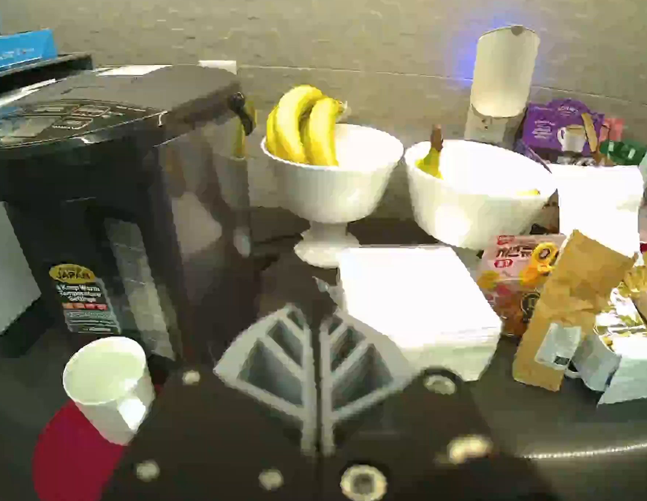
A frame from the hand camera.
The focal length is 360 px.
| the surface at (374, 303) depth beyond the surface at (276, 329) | 0.32m |
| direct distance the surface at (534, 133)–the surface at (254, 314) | 0.58m |
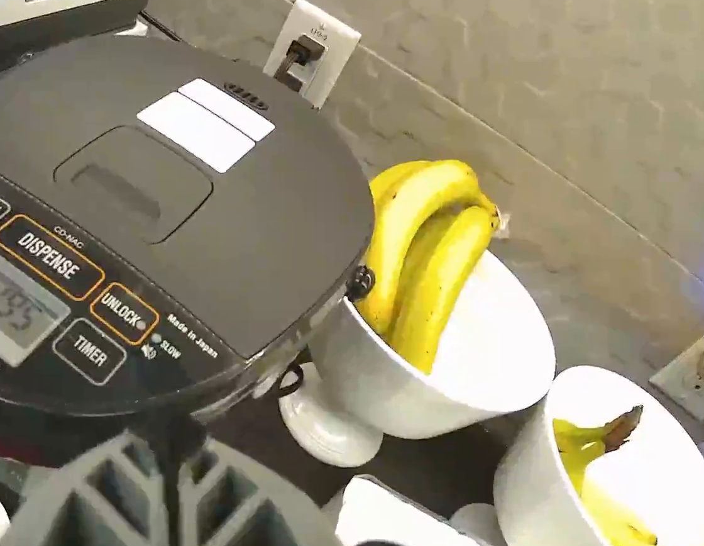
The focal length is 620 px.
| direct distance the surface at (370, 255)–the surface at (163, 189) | 0.28m |
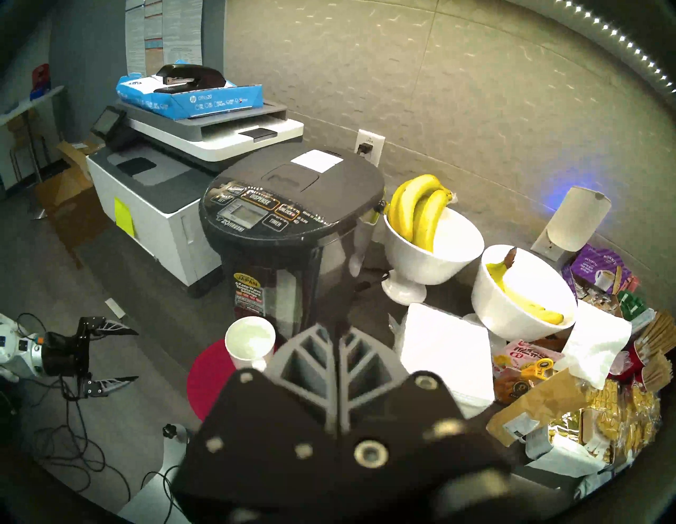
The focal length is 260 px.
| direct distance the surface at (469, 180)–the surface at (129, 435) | 1.61m |
